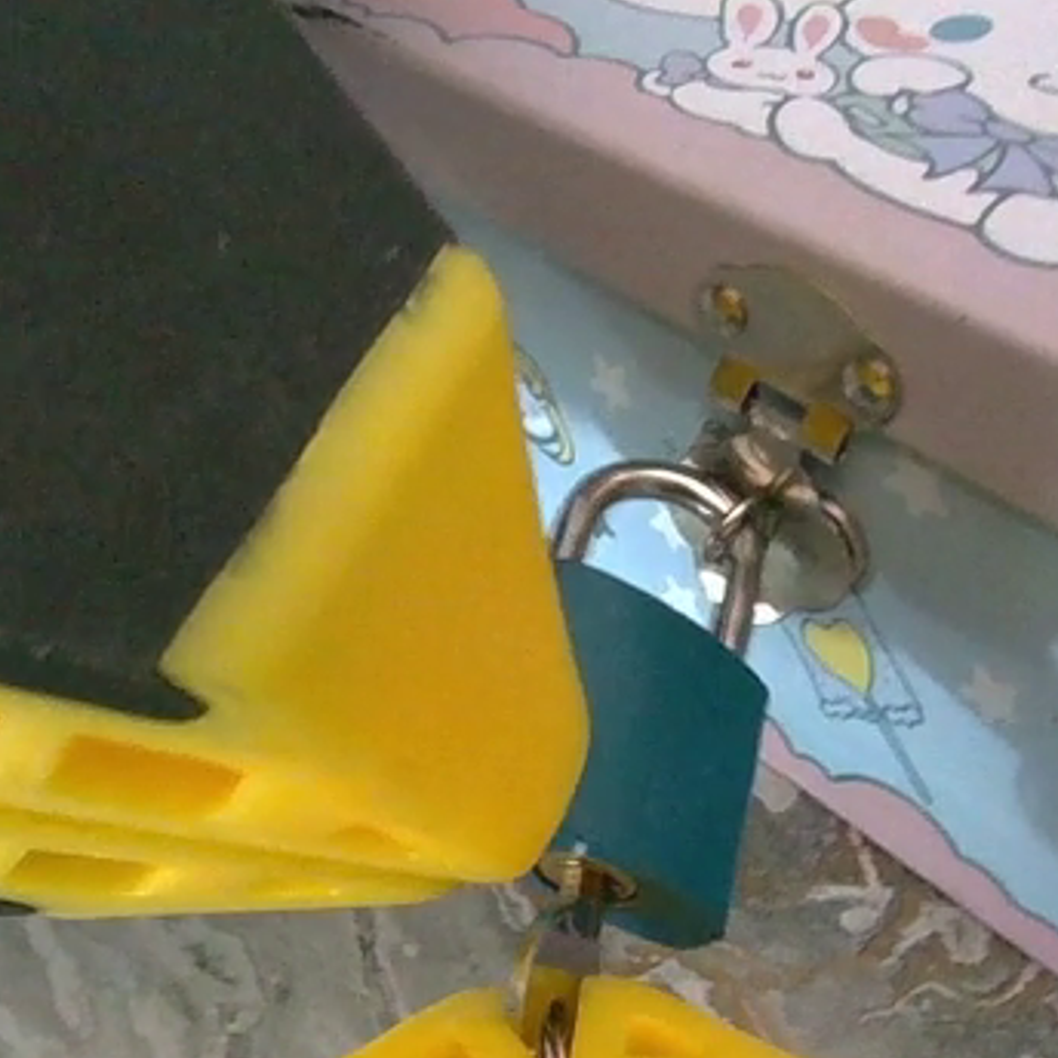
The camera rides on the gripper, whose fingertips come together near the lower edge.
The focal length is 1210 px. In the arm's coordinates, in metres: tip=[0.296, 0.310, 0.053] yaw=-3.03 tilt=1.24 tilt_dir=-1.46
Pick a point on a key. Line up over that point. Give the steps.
Key: pixel (561, 967)
Going straight down, the gripper lands at: (556, 1055)
Offset right in the picture ≈ 0.000 m
Offset up in the picture ≈ 0.003 m
Picture right, in the arm's axes = (cos(yaw), sin(yaw)) = (cos(-3.03), sin(-3.03)) = (-0.994, -0.111)
Picture up, in the arm's axes = (-sin(yaw), cos(yaw)) = (0.111, -0.994)
Move = offset right * picture right + offset up * picture up = 0.000 * (-0.994, -0.111) + 0.003 * (0.111, -0.994) = (0.000, -0.003) m
Target = tip + move = (0.296, 0.310) + (0.000, -0.003) = (0.296, 0.307) m
Length of the move = sqrt(0.000^2 + (-0.003)^2) = 0.003 m
Lined up to begin with (within 0.02 m)? 0.003 < 0.02, so yes
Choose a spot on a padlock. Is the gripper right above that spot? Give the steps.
Padlock: pixel (662, 755)
Going straight down, the gripper lands at: (556, 1055)
Offset right in the picture ≈ 0.009 m
Offset up in the picture ≈ 0.017 m
Picture right, in the arm's axes = (cos(yaw), sin(yaw)) = (cos(-3.03), sin(-3.03)) = (-0.994, -0.111)
Picture up, in the arm's axes = (-sin(yaw), cos(yaw)) = (0.111, -0.994)
Move = offset right * picture right + offset up * picture up = 0.009 * (-0.994, -0.111) + 0.017 * (0.111, -0.994) = (-0.007, -0.018) m
Target = tip + move = (0.296, 0.310) + (-0.007, -0.018) = (0.289, 0.292) m
Length of the move = sqrt((-0.007)^2 + (-0.018)^2) = 0.019 m
Lined up (within 0.02 m)? 0.019 < 0.02, so yes
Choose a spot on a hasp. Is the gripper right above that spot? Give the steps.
Hasp: pixel (788, 355)
Going straight down, the gripper lands at: (556, 1055)
Offset right in the picture ≈ 0.023 m
Offset up in the picture ≈ 0.050 m
Picture right, in the arm's axes = (cos(yaw), sin(yaw)) = (cos(-3.03), sin(-3.03)) = (-0.994, -0.111)
Picture up, in the arm's axes = (-sin(yaw), cos(yaw)) = (0.111, -0.994)
Move = offset right * picture right + offset up * picture up = 0.023 * (-0.994, -0.111) + 0.050 * (0.111, -0.994) = (-0.017, -0.052) m
Target = tip + move = (0.296, 0.310) + (-0.017, -0.052) = (0.279, 0.258) m
Length of the move = sqrt((-0.017)^2 + (-0.052)^2) = 0.055 m
Lined up (within 0.02 m)? 0.055 >= 0.02, so no
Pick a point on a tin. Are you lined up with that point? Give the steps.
Tin: pixel (1031, 201)
Going straight down, the gripper lands at: (556, 1055)
Offset right in the picture ≈ 0.042 m
Offset up in the picture ≈ 0.054 m
Picture right, in the arm's axes = (cos(yaw), sin(yaw)) = (cos(-3.03), sin(-3.03)) = (-0.994, -0.111)
Picture up, in the arm's axes = (-sin(yaw), cos(yaw)) = (0.111, -0.994)
Move = offset right * picture right + offset up * picture up = 0.042 * (-0.994, -0.111) + 0.054 * (0.111, -0.994) = (-0.036, -0.058) m
Target = tip + move = (0.296, 0.310) + (-0.036, -0.058) = (0.260, 0.252) m
Length of the move = sqrt((-0.036)^2 + (-0.058)^2) = 0.068 m
Lined up (within 0.02 m)? 0.068 >= 0.02, so no
